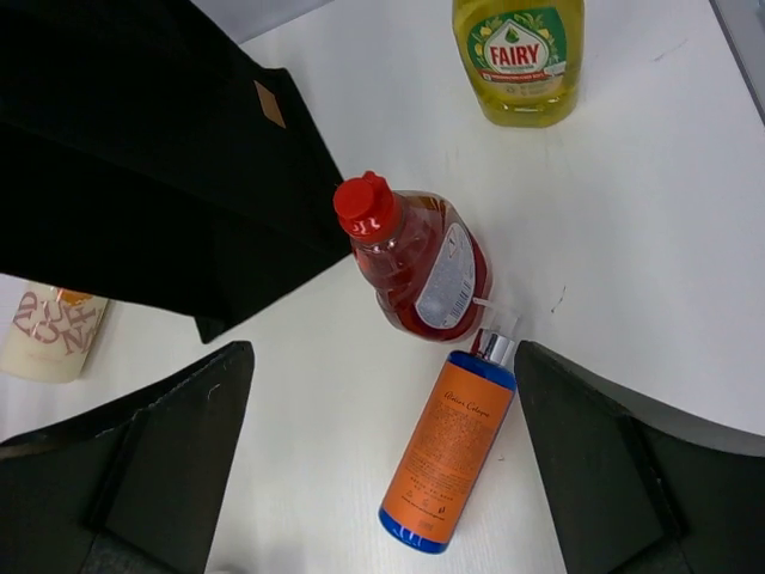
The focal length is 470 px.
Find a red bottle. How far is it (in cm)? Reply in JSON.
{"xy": [418, 264], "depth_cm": 25.8}
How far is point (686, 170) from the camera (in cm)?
35.9
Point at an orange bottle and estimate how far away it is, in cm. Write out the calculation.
Location: (453, 446)
Edge pixels: (416, 428), (485, 459)
Size in pixels = √((485 - 416)² + (459 - 428)²) = 76 px
True size ≈ 5.3 cm
Distance from the camera = focal length · true size / size in pixels = 470 · 5.3 / 76 = 32.8 cm
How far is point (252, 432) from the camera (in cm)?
43.9
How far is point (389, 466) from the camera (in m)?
0.386
